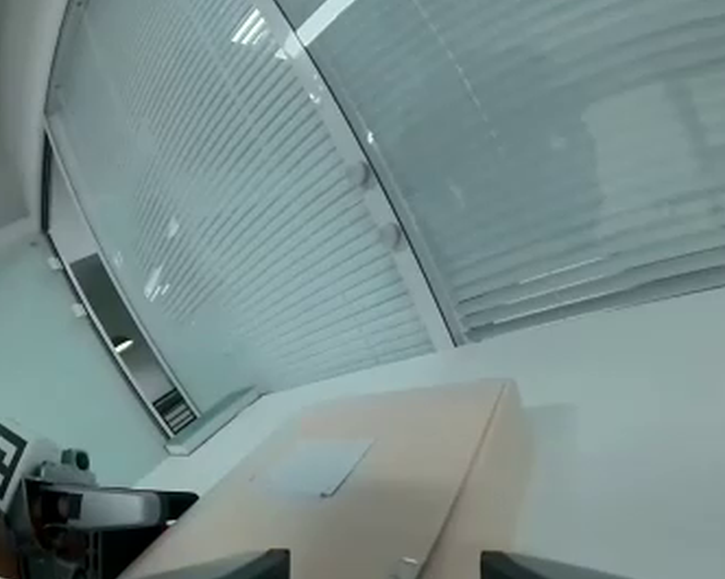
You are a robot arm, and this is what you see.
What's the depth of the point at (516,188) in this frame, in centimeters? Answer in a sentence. The depth is 38.6 centimeters.
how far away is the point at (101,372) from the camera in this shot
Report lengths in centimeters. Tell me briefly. Close to 166.3 centimeters.
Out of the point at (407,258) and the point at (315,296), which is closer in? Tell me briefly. Should be the point at (407,258).
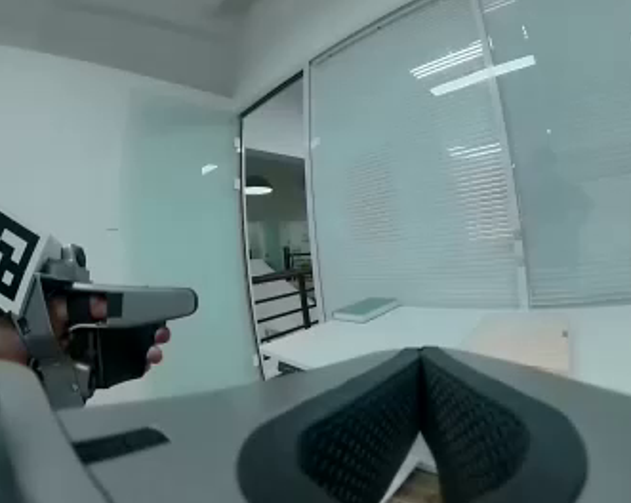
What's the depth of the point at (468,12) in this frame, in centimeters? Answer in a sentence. The depth is 86.1 centimeters.
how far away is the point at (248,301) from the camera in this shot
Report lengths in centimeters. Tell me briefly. Close to 243.4 centimeters.
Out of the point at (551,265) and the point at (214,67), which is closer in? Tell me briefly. Should be the point at (551,265).
